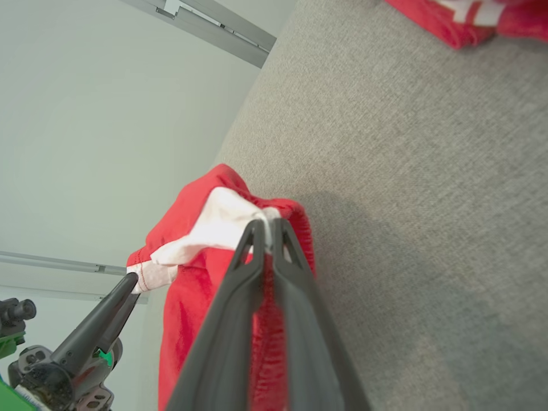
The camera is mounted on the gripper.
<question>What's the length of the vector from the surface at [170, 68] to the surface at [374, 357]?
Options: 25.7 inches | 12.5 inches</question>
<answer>25.7 inches</answer>
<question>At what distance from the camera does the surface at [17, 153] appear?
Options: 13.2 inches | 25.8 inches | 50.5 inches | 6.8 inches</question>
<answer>25.8 inches</answer>
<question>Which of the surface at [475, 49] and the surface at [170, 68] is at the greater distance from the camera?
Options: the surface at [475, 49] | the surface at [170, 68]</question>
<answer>the surface at [170, 68]</answer>
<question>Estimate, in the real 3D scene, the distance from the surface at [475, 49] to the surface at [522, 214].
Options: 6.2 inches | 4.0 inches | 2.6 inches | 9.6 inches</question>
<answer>2.6 inches</answer>
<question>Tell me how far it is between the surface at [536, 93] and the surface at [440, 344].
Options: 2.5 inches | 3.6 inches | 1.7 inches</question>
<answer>3.6 inches</answer>
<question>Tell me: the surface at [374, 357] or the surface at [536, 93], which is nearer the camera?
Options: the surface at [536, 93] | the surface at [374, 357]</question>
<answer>the surface at [536, 93]</answer>
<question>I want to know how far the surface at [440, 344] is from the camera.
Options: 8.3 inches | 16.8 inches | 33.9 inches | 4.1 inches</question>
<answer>4.1 inches</answer>
